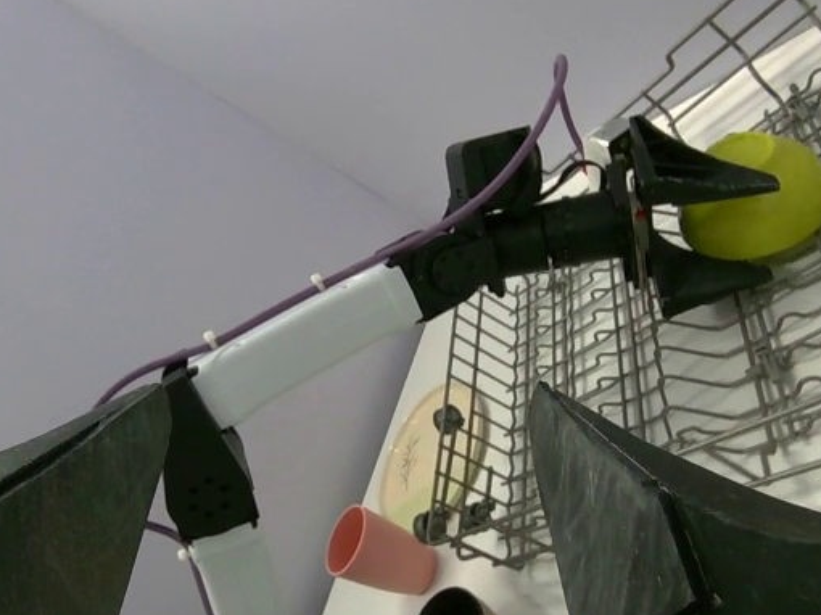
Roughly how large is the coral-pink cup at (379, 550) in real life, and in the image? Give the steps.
Physical span ≈ 12.1 cm
Opposite edges: (332, 536), (437, 568)
Span in pixels = √((437 − 332)² + (568 − 536)²) = 110 px
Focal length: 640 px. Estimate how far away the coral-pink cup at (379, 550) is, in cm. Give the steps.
Depth = focal length × physical span ÷ span in pixels = 640 × 12.1 ÷ 110 = 70.4 cm
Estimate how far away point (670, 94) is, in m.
0.679
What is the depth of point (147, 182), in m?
0.939
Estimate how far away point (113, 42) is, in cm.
96.2
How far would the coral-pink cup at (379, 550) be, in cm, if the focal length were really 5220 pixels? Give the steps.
Depth = focal length × physical span ÷ span in pixels = 5220 × 12.1 ÷ 110 = 574.2 cm
